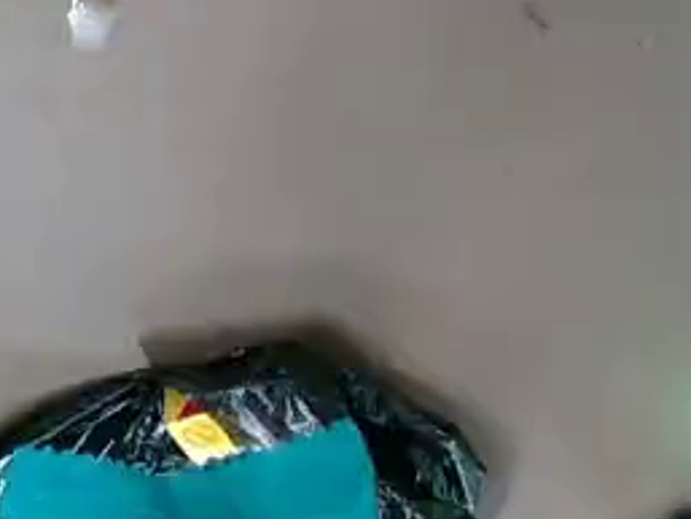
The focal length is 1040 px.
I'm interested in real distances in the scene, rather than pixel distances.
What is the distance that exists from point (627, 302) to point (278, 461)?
20.80 inches

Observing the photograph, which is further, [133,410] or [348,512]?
[133,410]

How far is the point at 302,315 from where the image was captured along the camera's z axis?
2.037 ft

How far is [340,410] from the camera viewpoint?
0.622 meters

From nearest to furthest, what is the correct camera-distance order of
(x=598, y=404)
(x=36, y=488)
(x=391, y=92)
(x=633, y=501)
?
(x=36, y=488) → (x=391, y=92) → (x=598, y=404) → (x=633, y=501)

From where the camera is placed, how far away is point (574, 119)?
54.6cm

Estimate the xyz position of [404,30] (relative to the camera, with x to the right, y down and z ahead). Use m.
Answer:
(0.027, -0.107, 0.509)

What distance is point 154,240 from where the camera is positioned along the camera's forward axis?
579 millimetres

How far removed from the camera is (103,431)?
640mm

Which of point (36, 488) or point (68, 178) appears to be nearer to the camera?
point (36, 488)

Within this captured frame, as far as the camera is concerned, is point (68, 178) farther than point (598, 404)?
No

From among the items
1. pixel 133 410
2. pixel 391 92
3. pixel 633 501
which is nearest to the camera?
pixel 391 92

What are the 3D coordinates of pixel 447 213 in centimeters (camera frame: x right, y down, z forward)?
(5.5, -2.4, 57.9)

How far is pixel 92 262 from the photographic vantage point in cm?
58.6

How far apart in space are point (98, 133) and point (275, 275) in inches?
5.15

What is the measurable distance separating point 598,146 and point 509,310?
0.118 m

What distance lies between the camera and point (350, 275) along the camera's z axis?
60.3cm

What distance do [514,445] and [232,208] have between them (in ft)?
0.895

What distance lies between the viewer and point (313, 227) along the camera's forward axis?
580mm

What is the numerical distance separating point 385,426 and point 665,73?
264 millimetres

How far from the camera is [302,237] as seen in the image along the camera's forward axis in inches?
22.99

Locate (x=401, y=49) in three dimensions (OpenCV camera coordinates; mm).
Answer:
(26, -99, 515)

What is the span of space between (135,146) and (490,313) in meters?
0.232
